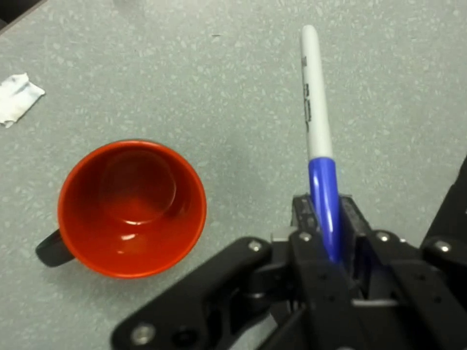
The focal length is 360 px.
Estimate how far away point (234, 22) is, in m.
0.305
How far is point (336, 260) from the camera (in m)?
0.146
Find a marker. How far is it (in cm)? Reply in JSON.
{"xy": [322, 168], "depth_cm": 16.8}
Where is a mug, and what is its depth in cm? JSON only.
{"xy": [132, 202], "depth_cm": 29.0}
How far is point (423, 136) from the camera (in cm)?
37.5
